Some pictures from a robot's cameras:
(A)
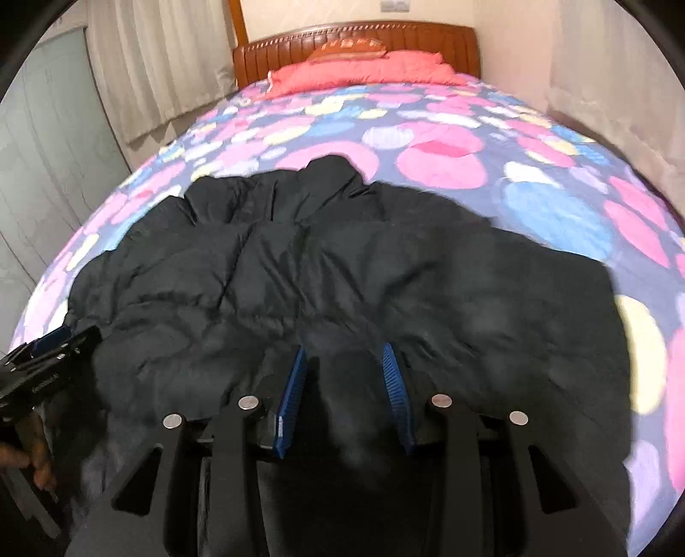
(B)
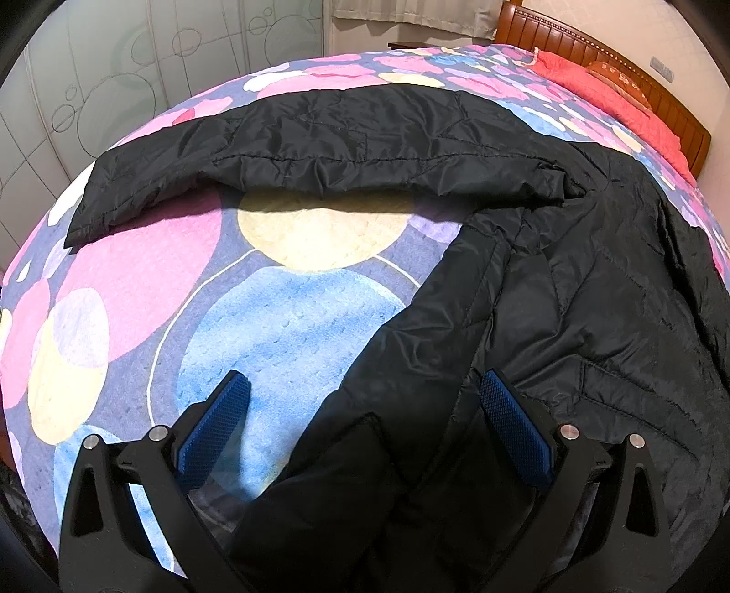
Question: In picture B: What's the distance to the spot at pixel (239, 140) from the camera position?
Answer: approximately 6.2 in

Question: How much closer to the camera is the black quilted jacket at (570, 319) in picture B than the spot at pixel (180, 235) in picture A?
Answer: 4.5 in

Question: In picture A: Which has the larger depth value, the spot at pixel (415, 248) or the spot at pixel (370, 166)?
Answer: the spot at pixel (370, 166)

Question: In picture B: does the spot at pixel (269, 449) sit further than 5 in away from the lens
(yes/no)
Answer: no

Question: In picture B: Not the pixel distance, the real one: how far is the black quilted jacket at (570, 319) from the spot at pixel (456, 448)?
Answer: approximately 2.7 in

